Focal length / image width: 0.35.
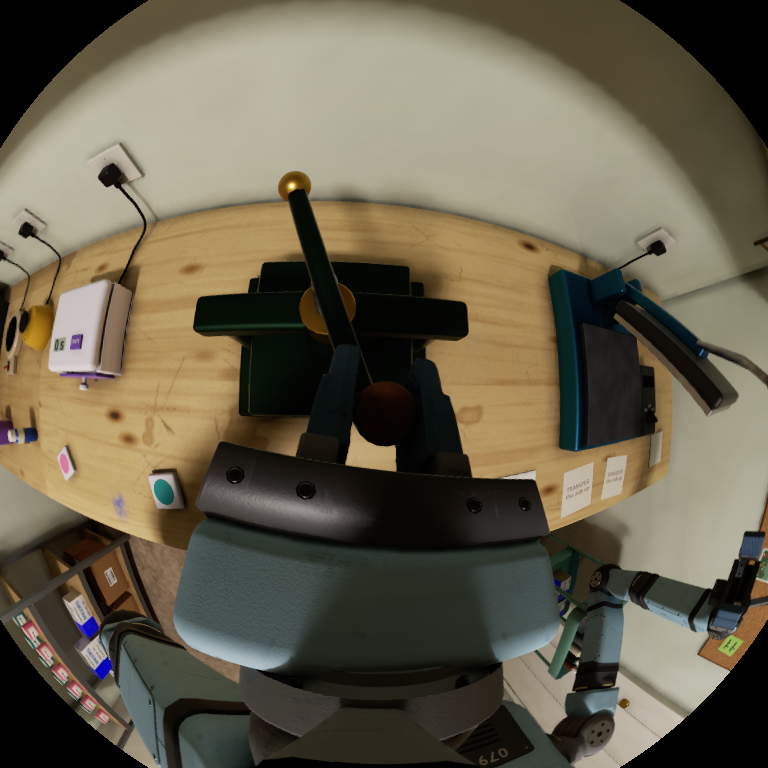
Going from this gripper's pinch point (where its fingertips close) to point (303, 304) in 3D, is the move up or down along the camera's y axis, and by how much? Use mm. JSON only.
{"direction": "up", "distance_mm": 65}

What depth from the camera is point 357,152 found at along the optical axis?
0.287 m

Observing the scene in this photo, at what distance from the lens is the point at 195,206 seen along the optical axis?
1.115ft

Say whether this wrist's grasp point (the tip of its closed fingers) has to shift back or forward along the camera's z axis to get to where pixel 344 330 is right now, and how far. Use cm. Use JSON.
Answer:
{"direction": "forward", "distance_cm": 2.8}

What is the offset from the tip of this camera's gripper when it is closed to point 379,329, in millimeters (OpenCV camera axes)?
(-2, -46, 97)

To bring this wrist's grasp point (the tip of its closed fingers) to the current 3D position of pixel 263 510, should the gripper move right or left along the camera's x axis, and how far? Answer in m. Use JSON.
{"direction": "left", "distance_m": 0.025}

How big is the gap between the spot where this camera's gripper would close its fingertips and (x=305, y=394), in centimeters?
18.1

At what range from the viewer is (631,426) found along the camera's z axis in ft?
1.298

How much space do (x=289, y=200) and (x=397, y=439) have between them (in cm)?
18.9

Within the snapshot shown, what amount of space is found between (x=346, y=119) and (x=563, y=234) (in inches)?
18.70

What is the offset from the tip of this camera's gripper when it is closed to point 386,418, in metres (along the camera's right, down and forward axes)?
(0.003, 0.013, -0.035)

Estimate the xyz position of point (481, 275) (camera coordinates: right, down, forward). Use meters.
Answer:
(0.169, -0.188, 0.423)

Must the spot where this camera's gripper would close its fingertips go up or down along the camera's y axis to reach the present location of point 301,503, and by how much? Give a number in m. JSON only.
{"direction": "down", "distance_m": 0.028}

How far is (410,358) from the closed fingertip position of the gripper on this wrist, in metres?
0.187

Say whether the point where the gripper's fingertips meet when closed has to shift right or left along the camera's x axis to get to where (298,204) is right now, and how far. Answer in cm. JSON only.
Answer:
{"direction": "left", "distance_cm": 6.0}

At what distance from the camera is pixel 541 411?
424 mm

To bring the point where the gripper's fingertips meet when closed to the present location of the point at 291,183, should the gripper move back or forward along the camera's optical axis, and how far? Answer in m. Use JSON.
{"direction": "forward", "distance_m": 0.025}

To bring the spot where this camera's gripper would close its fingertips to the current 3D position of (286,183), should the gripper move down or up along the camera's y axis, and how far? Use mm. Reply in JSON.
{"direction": "up", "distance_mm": 150}

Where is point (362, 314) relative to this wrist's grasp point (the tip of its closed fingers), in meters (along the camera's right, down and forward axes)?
(-0.016, -0.058, 0.094)
